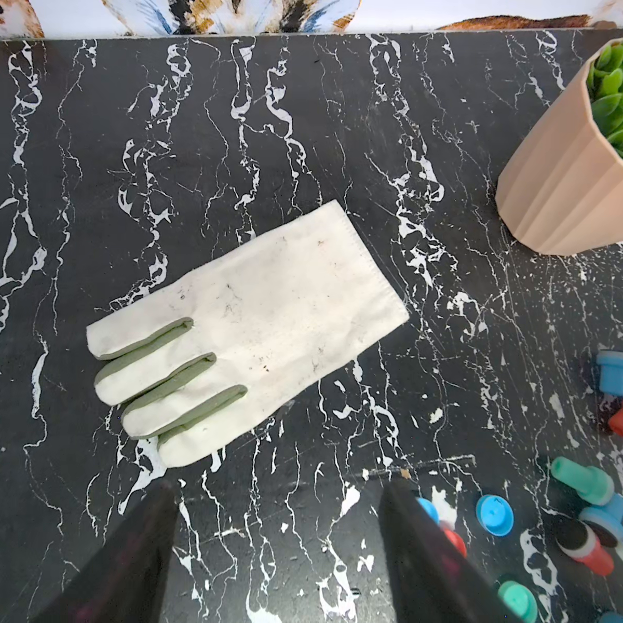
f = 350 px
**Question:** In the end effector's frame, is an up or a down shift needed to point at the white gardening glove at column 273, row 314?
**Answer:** Down.

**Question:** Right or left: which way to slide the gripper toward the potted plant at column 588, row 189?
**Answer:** Right.

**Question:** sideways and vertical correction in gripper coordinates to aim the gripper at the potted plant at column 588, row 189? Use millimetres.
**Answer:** 228 mm to the right and 43 mm up.

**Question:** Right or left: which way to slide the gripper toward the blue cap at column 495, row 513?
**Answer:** Right.

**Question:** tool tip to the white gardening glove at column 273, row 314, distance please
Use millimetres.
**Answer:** 212 mm.

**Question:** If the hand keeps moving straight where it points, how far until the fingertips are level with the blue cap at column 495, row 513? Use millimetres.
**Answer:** 114 mm.

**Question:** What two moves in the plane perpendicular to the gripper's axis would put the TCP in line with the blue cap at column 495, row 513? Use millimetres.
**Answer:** 171 mm to the right and 177 mm down.

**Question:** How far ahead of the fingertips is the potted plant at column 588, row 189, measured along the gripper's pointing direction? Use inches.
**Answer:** 8.0 in.

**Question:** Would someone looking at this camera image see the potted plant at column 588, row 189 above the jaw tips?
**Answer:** Yes.

